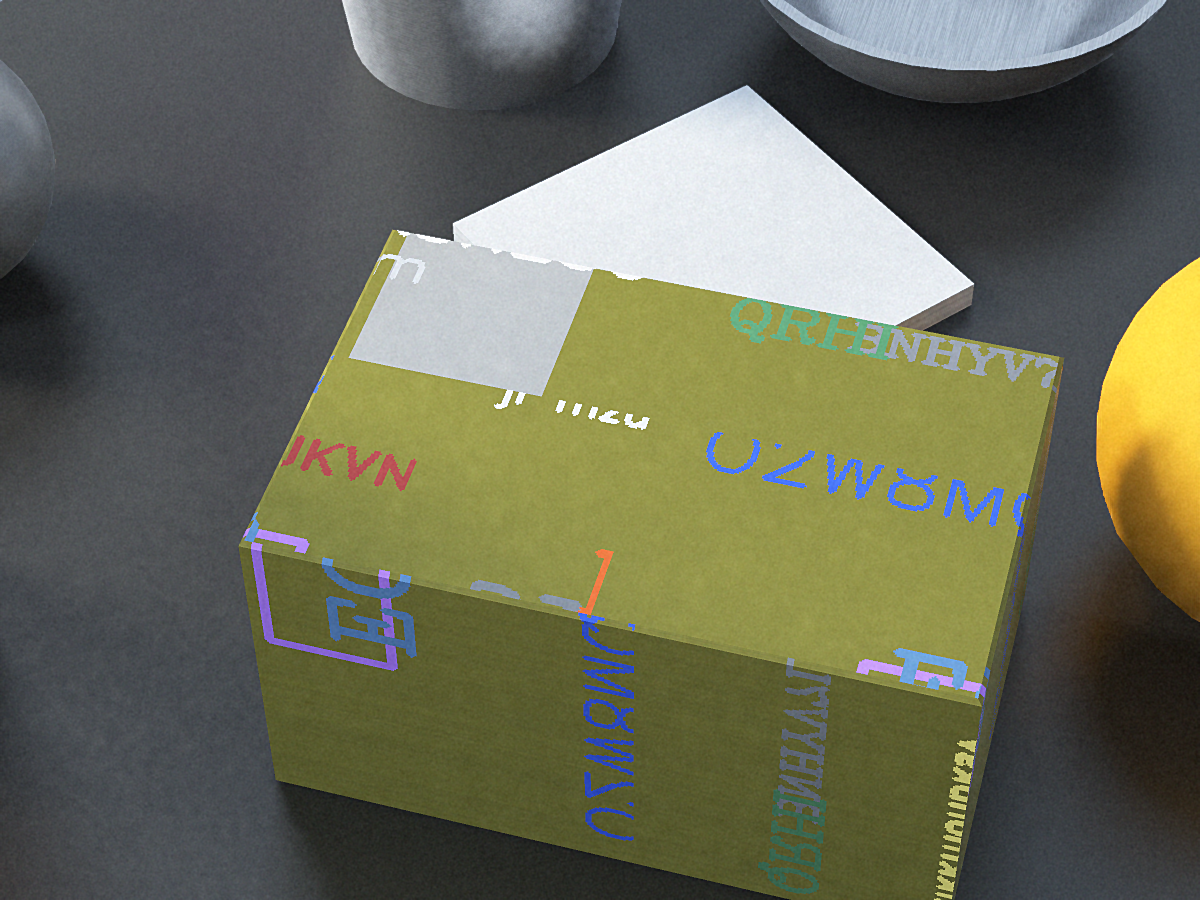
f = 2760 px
The depth of the box at (651, 571) is 44.2 cm.
Of point (61, 474) and point (550, 426), the one in front from the camera's view is point (550, 426).
Measured from the camera, point (413, 527) is 44.8 cm away.
The box at (651, 571) and point (746, 110) sit about 19.4 cm from each other.
The 3D distance between point (1014, 328) and point (550, 426) comes to 14.5 cm.
Point (1014, 328) is farther from the camera than point (954, 437) by 11.0 cm.
By my estimate, point (1199, 475) is 47.3 cm from the camera.
